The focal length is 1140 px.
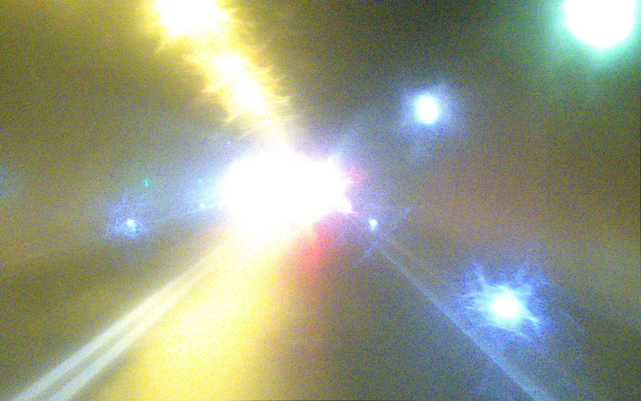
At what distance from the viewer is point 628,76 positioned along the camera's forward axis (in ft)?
39.9

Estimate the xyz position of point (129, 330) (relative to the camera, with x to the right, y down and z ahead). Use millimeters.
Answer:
(-1908, 1345, 11571)

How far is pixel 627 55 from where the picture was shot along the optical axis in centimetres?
1189

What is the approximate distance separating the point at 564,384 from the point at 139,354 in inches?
146

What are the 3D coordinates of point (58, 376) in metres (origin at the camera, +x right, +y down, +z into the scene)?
(-1.99, 1.37, 8.76)

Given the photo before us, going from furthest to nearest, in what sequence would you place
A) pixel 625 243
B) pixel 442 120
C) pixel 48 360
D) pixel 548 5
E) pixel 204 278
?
pixel 442 120 > pixel 204 278 > pixel 548 5 > pixel 625 243 > pixel 48 360

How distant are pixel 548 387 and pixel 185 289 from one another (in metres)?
7.99

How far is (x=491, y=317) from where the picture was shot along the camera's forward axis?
36.0 ft

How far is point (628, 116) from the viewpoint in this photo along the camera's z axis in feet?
39.8

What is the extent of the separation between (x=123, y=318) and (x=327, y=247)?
25.7m

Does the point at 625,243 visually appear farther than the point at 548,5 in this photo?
No

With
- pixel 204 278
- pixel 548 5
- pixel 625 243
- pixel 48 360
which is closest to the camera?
pixel 48 360

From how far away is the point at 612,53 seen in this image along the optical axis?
12.3 m

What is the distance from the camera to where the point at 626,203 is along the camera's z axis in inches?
487

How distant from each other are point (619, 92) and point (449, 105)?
16.9 metres

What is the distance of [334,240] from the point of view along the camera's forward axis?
37291 mm

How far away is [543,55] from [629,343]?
6608 mm

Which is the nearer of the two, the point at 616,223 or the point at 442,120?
the point at 616,223

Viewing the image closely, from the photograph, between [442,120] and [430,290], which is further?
[442,120]

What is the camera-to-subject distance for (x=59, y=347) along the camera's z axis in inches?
355

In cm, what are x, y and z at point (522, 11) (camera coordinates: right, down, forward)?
(299, -269, 1679)

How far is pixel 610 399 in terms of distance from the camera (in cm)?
747

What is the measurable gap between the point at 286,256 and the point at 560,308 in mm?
25078
